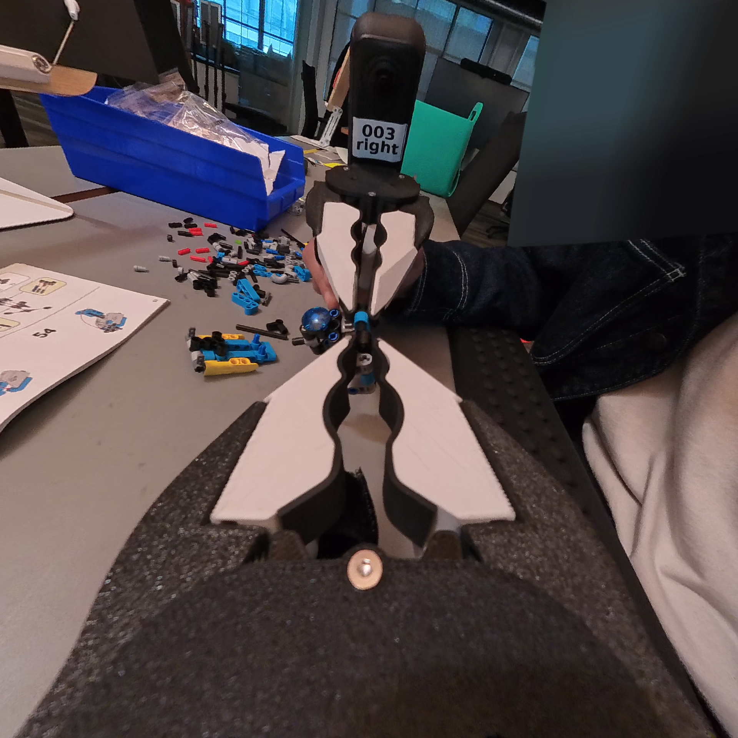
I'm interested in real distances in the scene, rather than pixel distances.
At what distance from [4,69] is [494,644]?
0.470 m

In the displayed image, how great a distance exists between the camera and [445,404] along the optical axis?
3.69 inches

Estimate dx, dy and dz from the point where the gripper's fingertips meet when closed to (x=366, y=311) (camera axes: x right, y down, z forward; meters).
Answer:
(-0.001, -0.016, 0.014)

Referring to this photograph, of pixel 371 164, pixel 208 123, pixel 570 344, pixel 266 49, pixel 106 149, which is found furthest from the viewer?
pixel 266 49

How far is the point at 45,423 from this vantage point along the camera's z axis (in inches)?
7.11

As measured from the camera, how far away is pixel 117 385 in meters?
0.212

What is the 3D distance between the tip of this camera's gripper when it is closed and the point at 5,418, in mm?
196

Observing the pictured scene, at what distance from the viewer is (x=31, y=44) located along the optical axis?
0.886 feet

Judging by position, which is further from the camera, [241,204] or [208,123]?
[208,123]

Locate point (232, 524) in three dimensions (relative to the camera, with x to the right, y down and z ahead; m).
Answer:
(-0.028, 0.031, 0.063)

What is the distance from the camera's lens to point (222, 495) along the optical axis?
2.65 inches

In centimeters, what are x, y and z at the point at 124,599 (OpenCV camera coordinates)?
(-4.0, 3.8, 5.1)

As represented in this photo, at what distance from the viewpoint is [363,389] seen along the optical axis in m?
0.159

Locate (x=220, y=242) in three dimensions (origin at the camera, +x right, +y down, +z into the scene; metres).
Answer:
(-0.190, -0.162, 0.398)

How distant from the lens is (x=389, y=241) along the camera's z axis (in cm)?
19.4

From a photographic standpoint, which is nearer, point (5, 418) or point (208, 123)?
point (5, 418)

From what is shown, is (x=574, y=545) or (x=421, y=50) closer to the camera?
(x=574, y=545)

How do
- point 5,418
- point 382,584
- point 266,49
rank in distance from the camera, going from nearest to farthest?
1. point 382,584
2. point 5,418
3. point 266,49

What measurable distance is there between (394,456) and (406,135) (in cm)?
24.7

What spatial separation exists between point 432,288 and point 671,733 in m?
0.341

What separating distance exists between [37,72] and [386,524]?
1.527 ft

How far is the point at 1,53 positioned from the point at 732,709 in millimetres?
696

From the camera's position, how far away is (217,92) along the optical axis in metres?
3.162

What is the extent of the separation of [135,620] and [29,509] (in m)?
0.163

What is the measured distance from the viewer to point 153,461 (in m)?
0.181

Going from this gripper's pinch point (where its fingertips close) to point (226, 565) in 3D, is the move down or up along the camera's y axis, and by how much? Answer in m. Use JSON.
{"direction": "down", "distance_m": 0.050}

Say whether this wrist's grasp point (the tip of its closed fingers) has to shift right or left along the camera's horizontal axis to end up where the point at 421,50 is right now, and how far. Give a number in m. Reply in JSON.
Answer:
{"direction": "right", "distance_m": 0.031}
